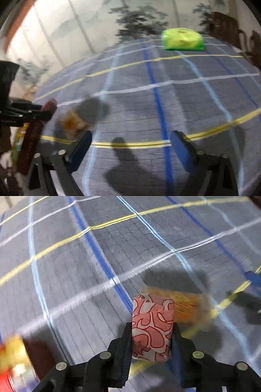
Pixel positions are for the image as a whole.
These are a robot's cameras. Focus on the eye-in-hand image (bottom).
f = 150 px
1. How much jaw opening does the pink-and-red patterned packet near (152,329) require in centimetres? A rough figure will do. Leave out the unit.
3
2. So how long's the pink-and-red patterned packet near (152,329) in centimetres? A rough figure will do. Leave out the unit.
5
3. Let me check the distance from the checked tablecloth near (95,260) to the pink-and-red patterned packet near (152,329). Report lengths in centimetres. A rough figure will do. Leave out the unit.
15
